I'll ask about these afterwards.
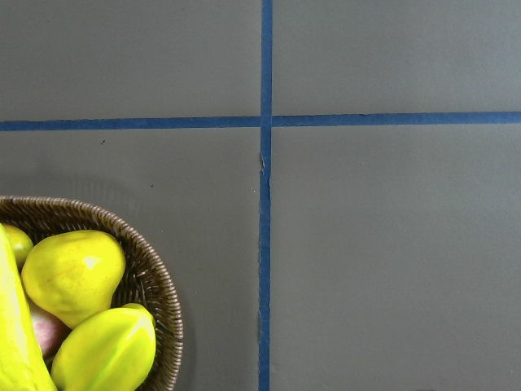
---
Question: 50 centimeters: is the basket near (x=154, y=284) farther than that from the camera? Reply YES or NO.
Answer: NO

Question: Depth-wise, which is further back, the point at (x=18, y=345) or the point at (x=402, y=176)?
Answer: the point at (x=402, y=176)

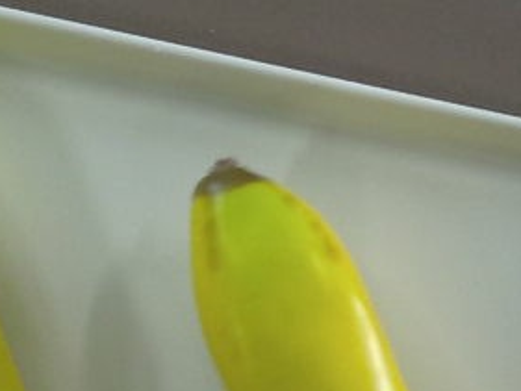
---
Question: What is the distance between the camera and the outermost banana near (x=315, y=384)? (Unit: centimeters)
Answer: 17.3 centimeters

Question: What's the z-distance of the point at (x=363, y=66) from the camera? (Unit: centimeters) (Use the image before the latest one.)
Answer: 33.9 centimeters

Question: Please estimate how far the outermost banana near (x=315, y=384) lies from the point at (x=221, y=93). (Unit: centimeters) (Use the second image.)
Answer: 7.8 centimeters

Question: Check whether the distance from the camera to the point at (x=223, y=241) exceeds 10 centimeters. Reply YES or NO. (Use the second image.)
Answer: YES

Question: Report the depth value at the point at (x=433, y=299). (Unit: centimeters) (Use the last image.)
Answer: 21.2 centimeters

